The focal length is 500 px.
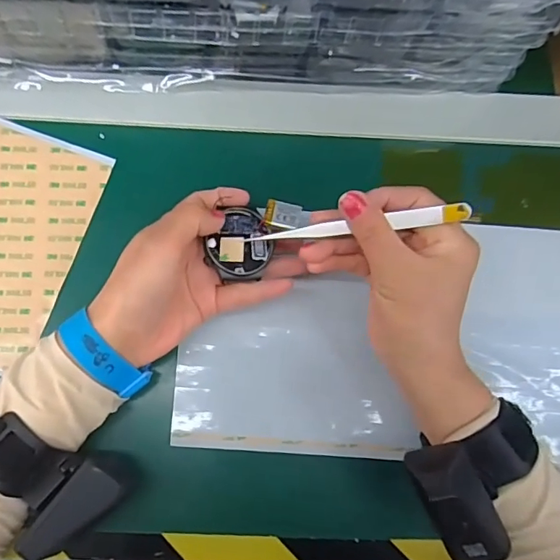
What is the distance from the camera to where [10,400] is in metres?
0.258

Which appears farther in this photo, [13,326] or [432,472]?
[13,326]

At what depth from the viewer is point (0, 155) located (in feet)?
1.125

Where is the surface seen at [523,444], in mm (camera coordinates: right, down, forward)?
(137, 94, 291)

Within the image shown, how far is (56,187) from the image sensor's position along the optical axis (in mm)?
346

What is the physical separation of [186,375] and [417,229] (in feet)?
0.573

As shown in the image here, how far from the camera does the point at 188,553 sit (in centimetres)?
30.9

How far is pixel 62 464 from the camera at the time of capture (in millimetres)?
271

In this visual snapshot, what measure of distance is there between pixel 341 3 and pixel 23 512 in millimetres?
359

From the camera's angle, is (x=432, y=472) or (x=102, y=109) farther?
(x=102, y=109)

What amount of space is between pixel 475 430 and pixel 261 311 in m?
0.154

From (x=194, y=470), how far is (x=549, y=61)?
40.1 cm

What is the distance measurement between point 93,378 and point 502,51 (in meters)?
0.341

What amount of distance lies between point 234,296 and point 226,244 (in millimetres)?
33

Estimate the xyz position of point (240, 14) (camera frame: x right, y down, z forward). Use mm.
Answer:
(-26, -167, 323)

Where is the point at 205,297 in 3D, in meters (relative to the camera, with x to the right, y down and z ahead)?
(-0.049, 0.012, 0.315)

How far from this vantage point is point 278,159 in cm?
42.1

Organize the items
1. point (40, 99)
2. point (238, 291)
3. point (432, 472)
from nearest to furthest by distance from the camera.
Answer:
1. point (432, 472)
2. point (238, 291)
3. point (40, 99)

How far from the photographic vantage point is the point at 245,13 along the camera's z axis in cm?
32.3

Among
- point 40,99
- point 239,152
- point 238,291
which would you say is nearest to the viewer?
point 238,291

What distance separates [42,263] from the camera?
335 mm

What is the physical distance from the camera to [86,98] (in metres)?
0.370

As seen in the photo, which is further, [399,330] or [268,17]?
[268,17]
